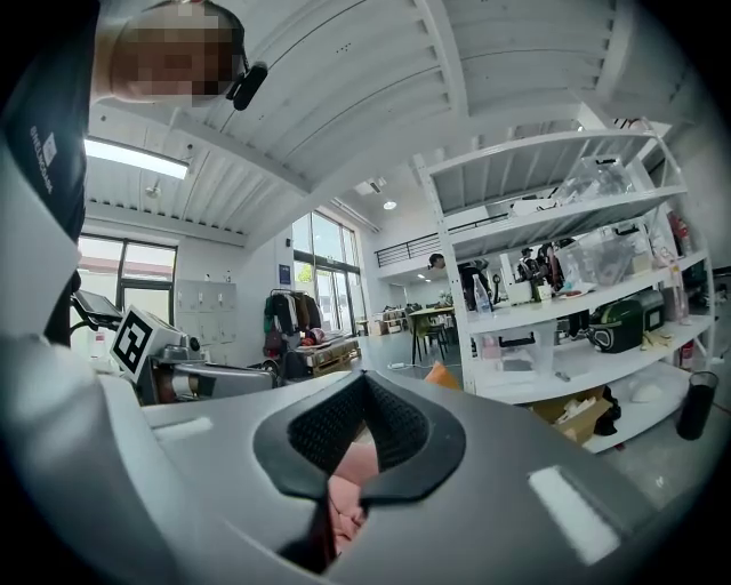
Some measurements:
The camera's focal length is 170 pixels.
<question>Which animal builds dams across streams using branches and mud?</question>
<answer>The beaver</answer>
<question>the spot at pixel (312, 250) further from lens than the spot at (441, 373)
Write 1 for yes and 0 for no.</question>
<answer>1</answer>
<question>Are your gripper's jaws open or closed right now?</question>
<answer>The jaws look closed at their tips, with a gap between them lower down.</answer>
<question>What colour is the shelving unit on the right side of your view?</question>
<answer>The shelving unit is white.</answer>
<question>Depth check: which is nearer the camera, the spot at pixel (345, 392) or the spot at pixel (490, 181)?</question>
<answer>The spot at pixel (345, 392).</answer>
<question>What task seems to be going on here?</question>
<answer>Unclear, perhaps handling something pink</answer>
